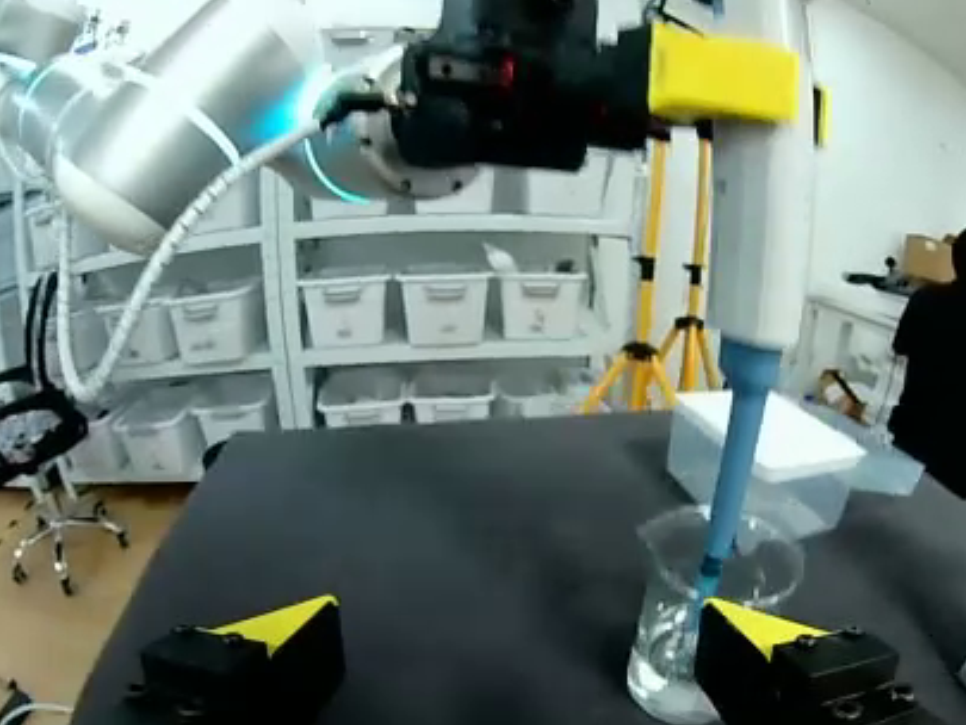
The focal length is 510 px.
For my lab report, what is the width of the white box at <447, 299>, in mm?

Just about 252 millimeters.

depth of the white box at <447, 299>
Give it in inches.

59.0 inches or so.

